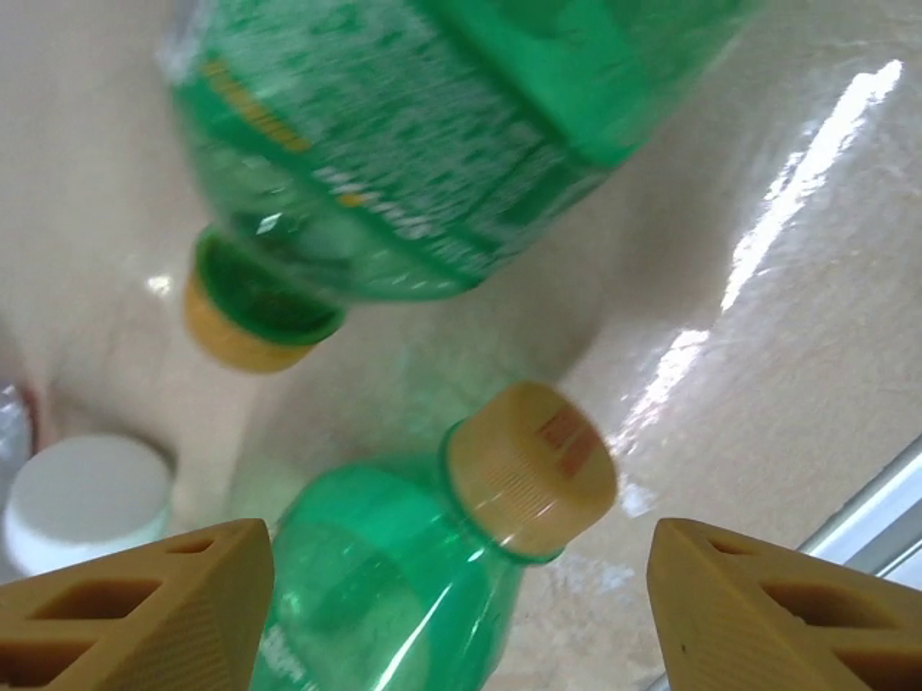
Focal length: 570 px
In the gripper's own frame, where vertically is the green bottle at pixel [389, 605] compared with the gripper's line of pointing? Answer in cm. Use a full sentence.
The gripper's vertical error to the green bottle at pixel [389, 605], expressed in its own frame, is 2.3 cm down.
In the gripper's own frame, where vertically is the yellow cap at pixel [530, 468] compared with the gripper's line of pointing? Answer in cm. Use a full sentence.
The gripper's vertical error to the yellow cap at pixel [530, 468], expressed in its own frame, is 0.9 cm up.
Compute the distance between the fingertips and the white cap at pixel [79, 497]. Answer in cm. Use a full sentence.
From the end effector fingertips to the white cap at pixel [79, 497] it is 12.2 cm.
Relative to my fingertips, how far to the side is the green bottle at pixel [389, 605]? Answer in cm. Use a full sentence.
The off-center distance of the green bottle at pixel [389, 605] from the gripper centerline is 1.4 cm left.
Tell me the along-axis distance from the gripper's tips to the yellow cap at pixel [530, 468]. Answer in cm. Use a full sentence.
Along the gripper's pointing direction, the yellow cap at pixel [530, 468] lies ahead of the fingertips by 0.9 cm.
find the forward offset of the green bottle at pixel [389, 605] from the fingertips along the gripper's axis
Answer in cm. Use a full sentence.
The forward offset of the green bottle at pixel [389, 605] from the gripper's fingertips along the gripper's axis is 0.7 cm.
